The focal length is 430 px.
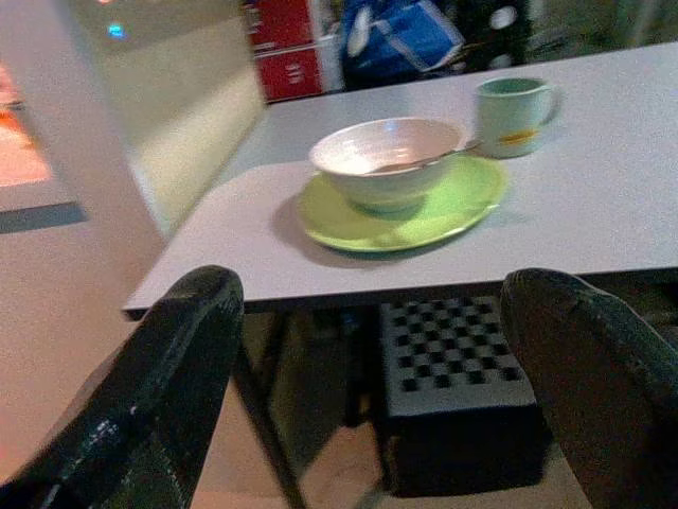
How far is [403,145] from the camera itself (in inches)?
18.53

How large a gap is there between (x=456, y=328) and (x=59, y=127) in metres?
0.76

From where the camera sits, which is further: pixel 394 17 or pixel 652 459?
pixel 394 17

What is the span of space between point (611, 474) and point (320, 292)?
297 mm

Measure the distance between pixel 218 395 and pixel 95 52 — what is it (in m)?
0.48

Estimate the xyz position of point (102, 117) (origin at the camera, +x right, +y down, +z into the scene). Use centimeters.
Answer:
(-25.4, -14.3, 45.7)

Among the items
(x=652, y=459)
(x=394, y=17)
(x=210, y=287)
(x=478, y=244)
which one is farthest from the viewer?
(x=394, y=17)

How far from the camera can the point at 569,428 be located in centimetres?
7.9

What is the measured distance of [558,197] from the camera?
419 millimetres

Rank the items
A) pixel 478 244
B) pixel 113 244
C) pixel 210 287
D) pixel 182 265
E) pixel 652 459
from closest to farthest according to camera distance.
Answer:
pixel 652 459, pixel 210 287, pixel 478 244, pixel 182 265, pixel 113 244

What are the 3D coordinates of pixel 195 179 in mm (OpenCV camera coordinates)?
(-208, -103, 620)

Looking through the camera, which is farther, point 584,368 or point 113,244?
point 113,244

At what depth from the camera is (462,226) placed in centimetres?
38.3

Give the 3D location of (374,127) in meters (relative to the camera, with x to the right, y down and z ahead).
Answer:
(0.041, -0.139, 0.486)

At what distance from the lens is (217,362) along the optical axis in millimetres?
83

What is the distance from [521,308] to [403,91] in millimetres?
817

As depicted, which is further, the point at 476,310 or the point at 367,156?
the point at 476,310

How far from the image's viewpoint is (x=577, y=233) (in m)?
0.37

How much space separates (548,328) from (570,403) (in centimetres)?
1.4

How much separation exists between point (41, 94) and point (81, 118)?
4.3 centimetres

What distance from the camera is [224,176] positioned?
0.62 meters

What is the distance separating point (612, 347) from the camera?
6.6 cm

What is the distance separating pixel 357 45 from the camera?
2.994 feet
